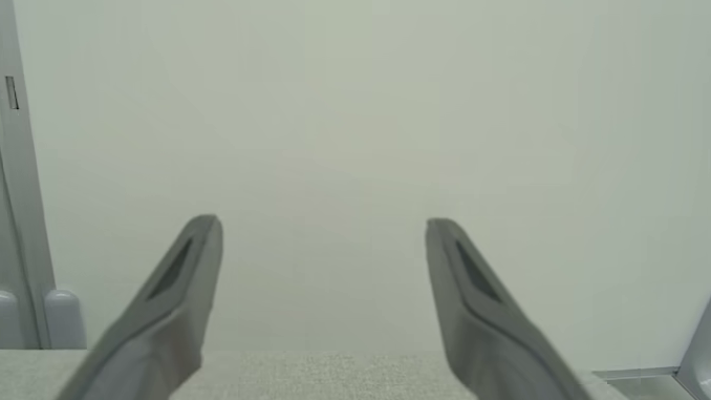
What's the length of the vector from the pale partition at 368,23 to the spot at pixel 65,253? roughly 0.441 meters
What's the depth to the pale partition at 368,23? Roughly 0.546 meters from the viewpoint.
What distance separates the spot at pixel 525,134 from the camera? Roughly 0.634 meters.
